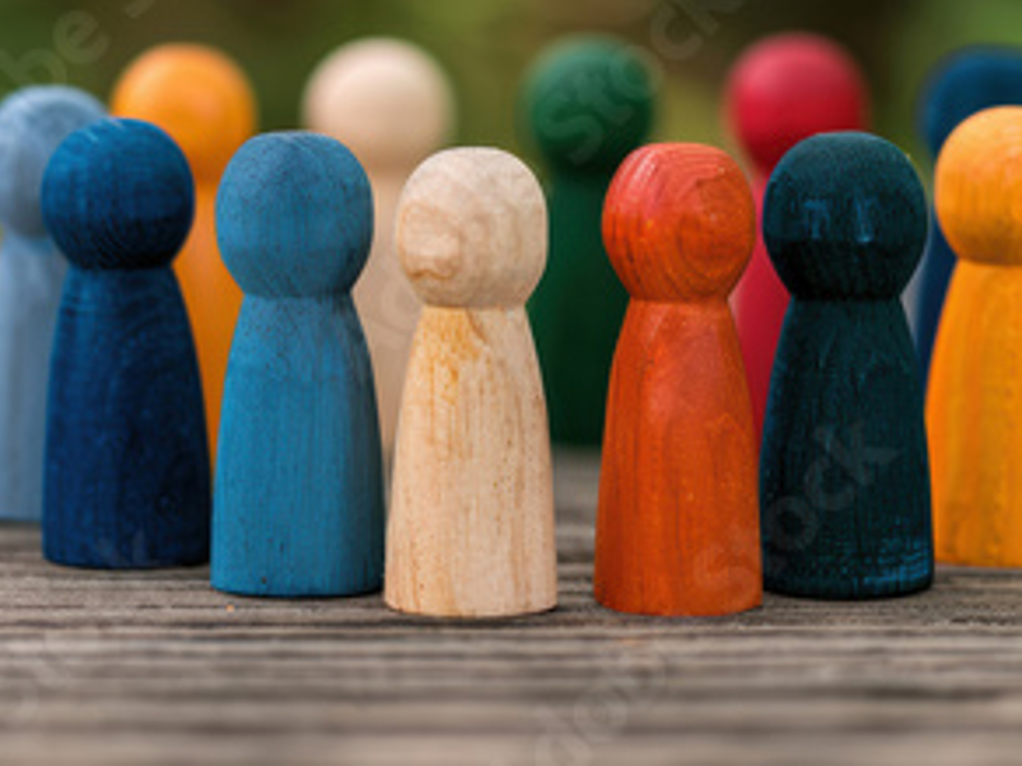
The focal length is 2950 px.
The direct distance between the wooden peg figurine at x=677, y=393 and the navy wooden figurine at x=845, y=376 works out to 2.3 centimetres.
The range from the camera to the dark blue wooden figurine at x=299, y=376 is 37.6 centimetres.
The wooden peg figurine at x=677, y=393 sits 36.8 centimetres from the camera.
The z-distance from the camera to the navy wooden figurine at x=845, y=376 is 37.6 centimetres.
